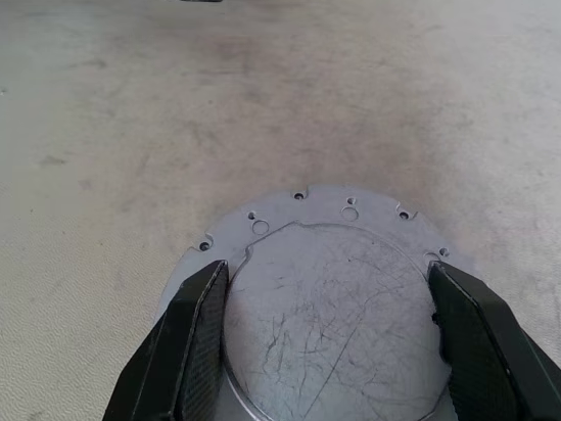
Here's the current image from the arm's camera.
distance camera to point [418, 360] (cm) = 9
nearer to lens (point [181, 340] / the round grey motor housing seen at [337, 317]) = point [181, 340]
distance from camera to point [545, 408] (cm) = 6
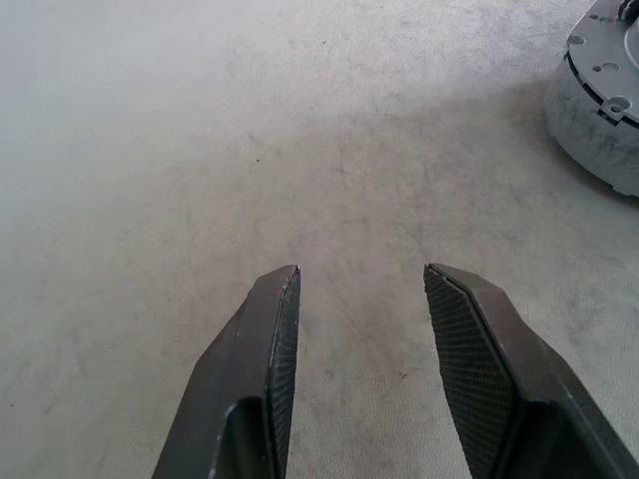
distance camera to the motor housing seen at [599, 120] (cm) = 12
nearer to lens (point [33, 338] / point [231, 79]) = point [33, 338]
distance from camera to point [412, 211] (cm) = 14
